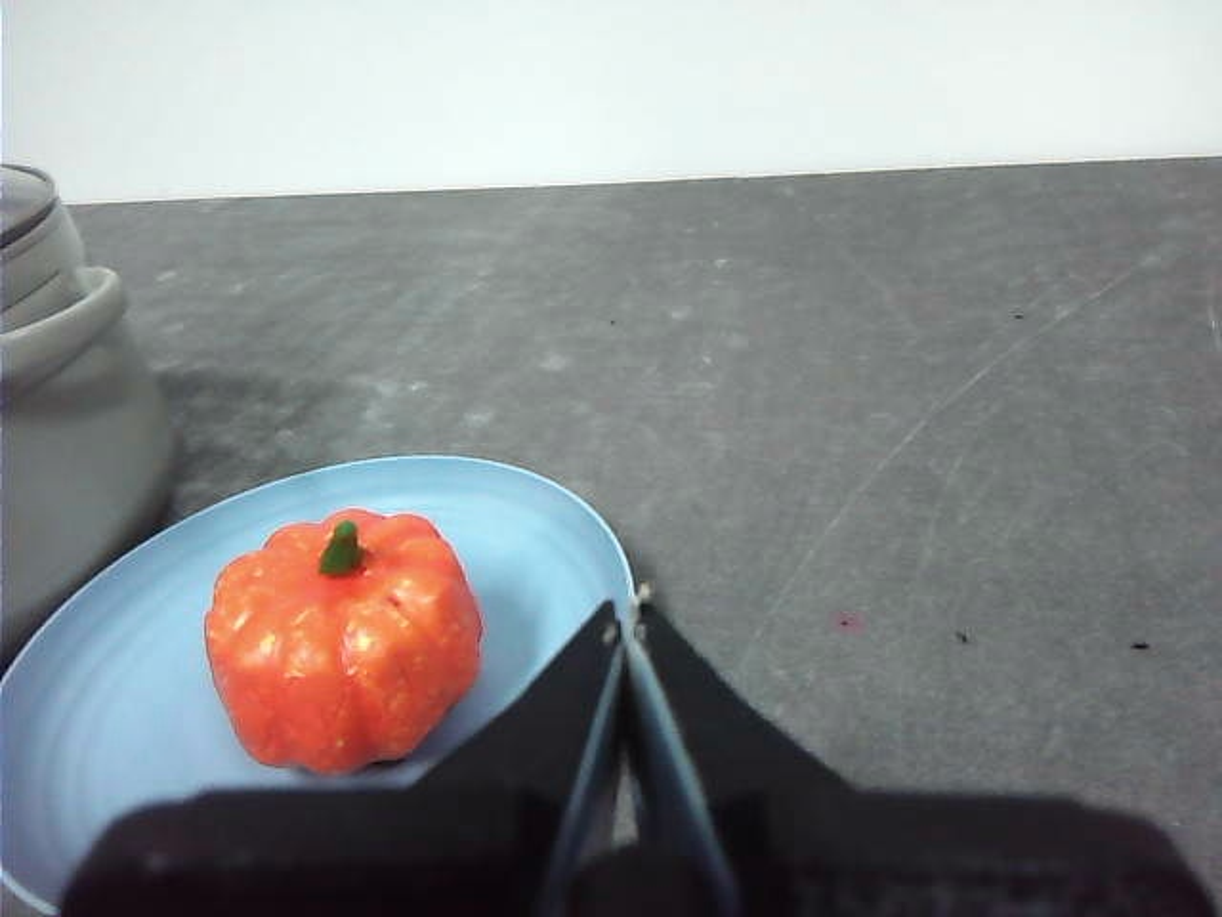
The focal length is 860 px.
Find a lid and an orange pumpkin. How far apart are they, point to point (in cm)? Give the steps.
Lid: pixel (27, 190), depth: about 33.8 cm
Orange pumpkin: pixel (340, 629), depth: about 23.2 cm
Difference in the image plane: about 21.9 cm
Depth difference = 33.8 - 23.2 = 10.6 cm
Straight-line distance = sqrt(difference in the image plane^2 + depth difference^2) = sqrt(21.9^2 + 10.6^2) = 24.3 cm
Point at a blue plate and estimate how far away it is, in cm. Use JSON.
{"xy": [111, 715], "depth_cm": 28.3}
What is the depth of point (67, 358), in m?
0.270
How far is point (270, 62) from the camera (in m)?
0.747
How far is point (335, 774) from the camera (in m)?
0.251
